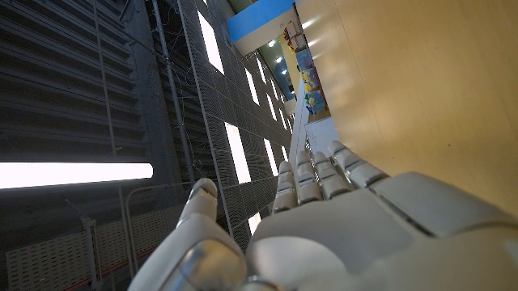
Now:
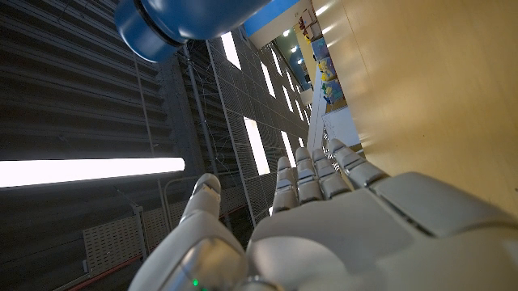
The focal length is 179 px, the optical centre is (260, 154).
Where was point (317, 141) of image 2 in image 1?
[299, 150]
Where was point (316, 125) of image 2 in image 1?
[299, 134]
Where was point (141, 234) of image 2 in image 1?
[91, 254]
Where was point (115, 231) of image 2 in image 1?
[55, 251]
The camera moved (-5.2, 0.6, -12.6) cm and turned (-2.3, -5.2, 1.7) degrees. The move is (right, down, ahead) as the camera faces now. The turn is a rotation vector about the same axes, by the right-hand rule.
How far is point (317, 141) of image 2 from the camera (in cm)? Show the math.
In image 1: (299, 150)
Lens distortion: small
Without the rotation = (299, 150) rotated by (2.3, 5.2, -1.7) degrees = (316, 141)
Shift in x = 316 - 317 = -1 px, too small to triangulate
Estimated depth ≈ 584.0 cm
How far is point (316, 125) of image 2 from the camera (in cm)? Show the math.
In image 1: (299, 134)
Lens distortion: small
Without the rotation = (299, 134) rotated by (2.3, 5.2, -1.7) degrees = (316, 125)
Shift in x = 316 - 316 = 0 px, too small to triangulate
Estimated depth ≈ 585.4 cm
